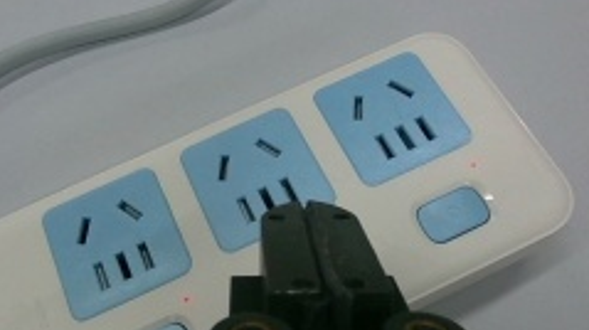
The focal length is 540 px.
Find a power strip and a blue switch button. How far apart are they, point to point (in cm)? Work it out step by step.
Power strip: at (85, 284), depth ≈ 14.2 cm
Blue switch button: at (454, 213), depth ≈ 14.1 cm
Difference across the image ≈ 10.0 cm
Depth difference = 14.2 - 14.1 = 0.1 cm
Straight-line distance = √(difference across the image² + depth difference²) = √(10.0² + 0.1²) = 10.0 cm
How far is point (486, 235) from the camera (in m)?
0.138
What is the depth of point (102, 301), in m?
0.140
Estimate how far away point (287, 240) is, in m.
0.096
